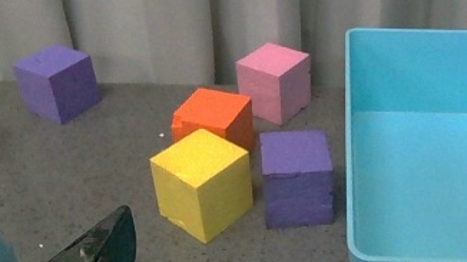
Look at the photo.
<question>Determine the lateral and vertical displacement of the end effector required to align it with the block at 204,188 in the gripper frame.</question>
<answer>9.4 cm to the left, then 21.9 cm down</answer>
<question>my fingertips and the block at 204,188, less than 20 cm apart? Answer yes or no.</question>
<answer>no</answer>
